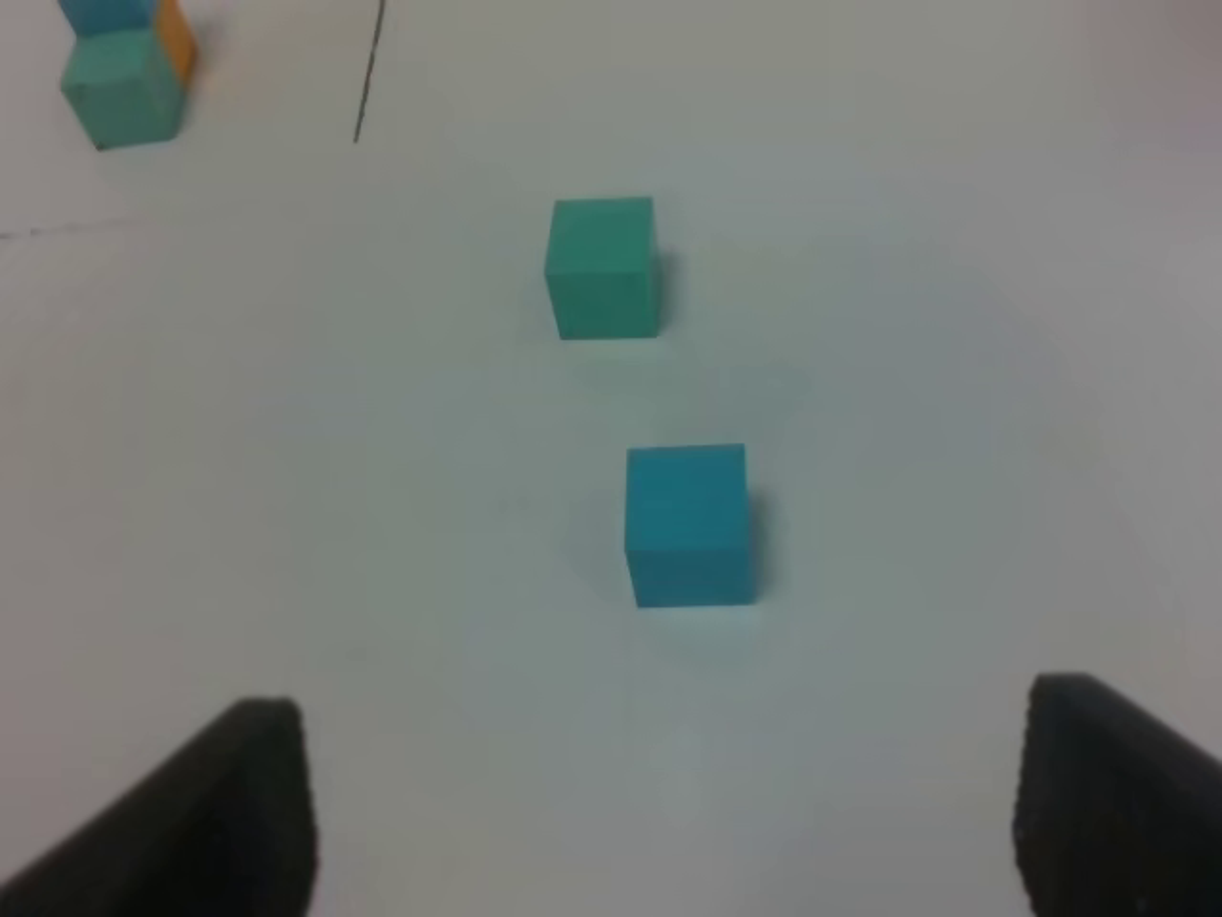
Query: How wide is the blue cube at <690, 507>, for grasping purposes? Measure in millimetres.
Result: The width across the blue cube at <690, 507> works out to 38 millimetres.
